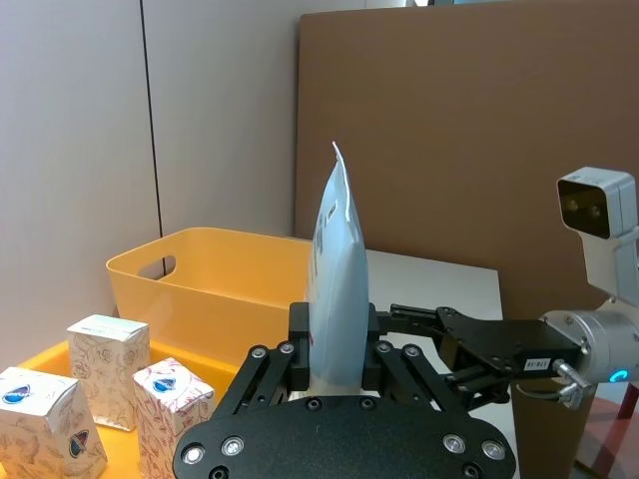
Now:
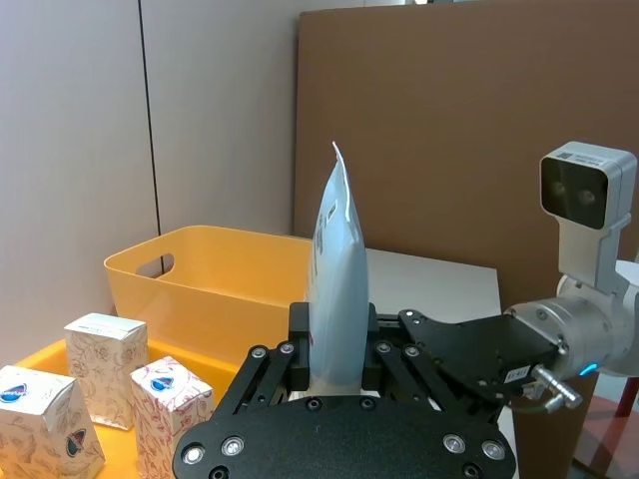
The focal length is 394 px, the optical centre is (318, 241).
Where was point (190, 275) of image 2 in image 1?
[191, 277]
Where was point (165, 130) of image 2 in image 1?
[167, 132]
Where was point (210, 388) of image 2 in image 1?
[211, 389]
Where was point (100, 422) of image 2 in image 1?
[102, 423]
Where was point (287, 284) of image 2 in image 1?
[288, 286]
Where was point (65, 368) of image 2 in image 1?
[67, 370]
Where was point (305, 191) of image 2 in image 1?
[306, 192]
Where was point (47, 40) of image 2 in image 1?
[50, 44]
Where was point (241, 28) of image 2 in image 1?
[242, 31]
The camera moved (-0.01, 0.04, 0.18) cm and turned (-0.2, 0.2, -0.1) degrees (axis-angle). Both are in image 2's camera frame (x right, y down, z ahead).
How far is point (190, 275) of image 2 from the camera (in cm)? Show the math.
Match in image 1: (191, 277)
Lens distortion: small
With the camera's turn undone = (191, 277) rotated by (0.2, -0.2, 0.1) degrees = (189, 275)
Disparity in x = 189 − 190 = -1 px, too small to triangulate
Estimated depth ≈ 63.3 cm
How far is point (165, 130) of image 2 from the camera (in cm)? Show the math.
Match in image 1: (167, 132)
Lens distortion: small
With the camera's turn undone = (167, 132) rotated by (0.2, -0.2, 0.1) degrees = (165, 130)
Disparity in x = 165 − 165 = 0 px, too small to triangulate
Estimated depth ≈ 56.3 cm
